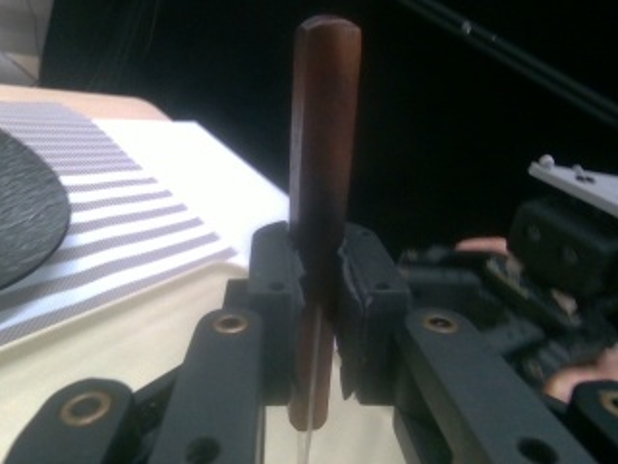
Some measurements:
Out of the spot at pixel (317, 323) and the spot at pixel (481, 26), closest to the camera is the spot at pixel (317, 323).
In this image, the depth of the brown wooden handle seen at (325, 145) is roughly 3 inches.
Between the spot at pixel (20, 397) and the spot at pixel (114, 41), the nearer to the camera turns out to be the spot at pixel (20, 397).
